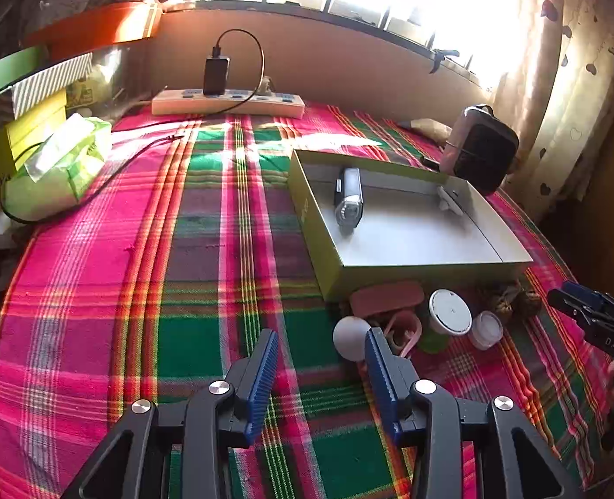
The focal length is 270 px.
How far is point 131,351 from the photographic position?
119 mm

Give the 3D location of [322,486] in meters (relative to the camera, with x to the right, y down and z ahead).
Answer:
(0.006, 0.114, 0.092)

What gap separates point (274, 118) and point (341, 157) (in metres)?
0.199

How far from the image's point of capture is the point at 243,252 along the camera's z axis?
18.7 cm

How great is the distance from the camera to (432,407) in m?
0.062

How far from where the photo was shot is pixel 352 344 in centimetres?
13.5

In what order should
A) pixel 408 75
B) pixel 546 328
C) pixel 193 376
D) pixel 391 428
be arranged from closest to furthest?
pixel 391 428, pixel 193 376, pixel 546 328, pixel 408 75

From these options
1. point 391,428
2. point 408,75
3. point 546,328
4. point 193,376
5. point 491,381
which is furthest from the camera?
point 408,75

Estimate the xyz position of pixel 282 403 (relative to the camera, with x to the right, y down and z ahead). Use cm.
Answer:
(-1.4, 7.9, 12.1)

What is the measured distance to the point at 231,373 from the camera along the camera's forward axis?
3.33 inches

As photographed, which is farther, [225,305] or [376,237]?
[376,237]

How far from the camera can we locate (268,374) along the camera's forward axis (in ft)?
0.307

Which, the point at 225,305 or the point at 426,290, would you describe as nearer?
the point at 225,305

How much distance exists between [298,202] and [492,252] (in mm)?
236

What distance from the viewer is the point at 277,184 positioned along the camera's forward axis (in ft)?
0.835

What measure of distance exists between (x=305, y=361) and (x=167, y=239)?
0.130 meters

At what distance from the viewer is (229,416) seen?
0.222ft

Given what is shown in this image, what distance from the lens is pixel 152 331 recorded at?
13.1 cm

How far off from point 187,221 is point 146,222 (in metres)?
0.035

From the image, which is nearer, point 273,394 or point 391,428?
point 391,428

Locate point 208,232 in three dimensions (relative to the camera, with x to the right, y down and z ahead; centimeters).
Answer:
(-7.4, -1.3, 19.3)

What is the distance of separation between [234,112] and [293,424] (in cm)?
42.4

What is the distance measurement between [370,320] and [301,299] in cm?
4.6
